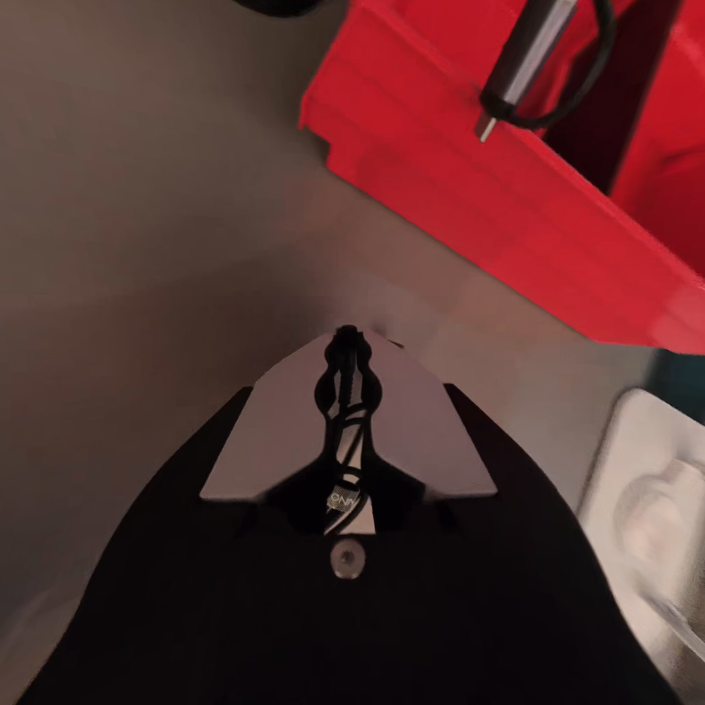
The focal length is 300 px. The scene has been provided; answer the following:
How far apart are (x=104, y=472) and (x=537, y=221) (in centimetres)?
25.5

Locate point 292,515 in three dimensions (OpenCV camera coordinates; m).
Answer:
(-0.015, 0.040, 0.072)

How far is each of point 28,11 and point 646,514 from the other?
547 millimetres

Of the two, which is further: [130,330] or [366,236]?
[366,236]

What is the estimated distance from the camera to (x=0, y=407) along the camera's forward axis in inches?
5.62

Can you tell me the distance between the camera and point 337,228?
0.191 m

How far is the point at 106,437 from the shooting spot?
0.511 ft

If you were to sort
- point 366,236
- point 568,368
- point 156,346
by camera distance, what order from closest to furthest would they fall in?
point 156,346, point 366,236, point 568,368

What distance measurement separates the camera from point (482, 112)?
0.097 m

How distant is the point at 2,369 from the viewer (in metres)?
0.143

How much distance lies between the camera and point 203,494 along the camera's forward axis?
0.064 m

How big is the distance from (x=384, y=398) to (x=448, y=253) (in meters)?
0.163

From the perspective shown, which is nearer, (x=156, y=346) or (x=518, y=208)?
(x=518, y=208)

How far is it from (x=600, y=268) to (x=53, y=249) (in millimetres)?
282

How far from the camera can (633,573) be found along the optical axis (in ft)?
0.920

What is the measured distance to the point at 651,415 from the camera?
0.281m

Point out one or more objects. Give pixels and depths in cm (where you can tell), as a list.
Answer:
- braided black usb-c cable (345, 385)
- glossy red bin (438, 172): 14.3 cm
- matte grey bench (152, 191): 16.1 cm

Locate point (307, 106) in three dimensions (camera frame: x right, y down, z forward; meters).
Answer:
(-0.021, -0.117, 0.140)
